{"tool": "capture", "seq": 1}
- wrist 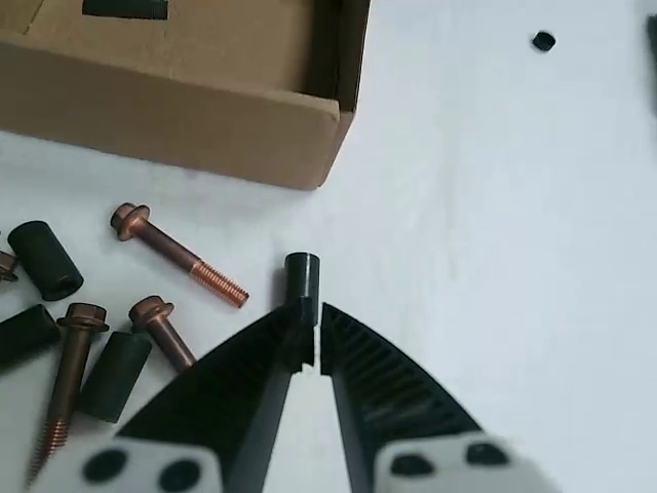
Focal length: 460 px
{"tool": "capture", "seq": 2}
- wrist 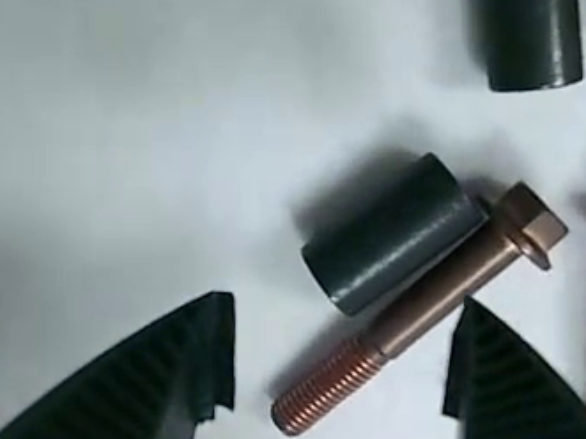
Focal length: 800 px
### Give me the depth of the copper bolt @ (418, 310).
The image puts the copper bolt @ (418, 310) at a depth of 16.5 cm.

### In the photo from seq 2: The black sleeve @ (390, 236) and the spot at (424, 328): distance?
A string stretched from the black sleeve @ (390, 236) to the spot at (424, 328) would measure 2.2 cm.

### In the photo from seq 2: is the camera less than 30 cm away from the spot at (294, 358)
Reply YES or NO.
YES

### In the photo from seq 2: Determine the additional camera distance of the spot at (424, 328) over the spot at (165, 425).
The front-to-back separation from the spot at (165, 425) back to the spot at (424, 328) is 6.1 cm.

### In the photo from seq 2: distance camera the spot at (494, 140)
The range from the camera to the spot at (494, 140) is 16.6 cm.

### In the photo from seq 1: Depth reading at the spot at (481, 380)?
The camera is separated from the spot at (481, 380) by 23.7 cm.

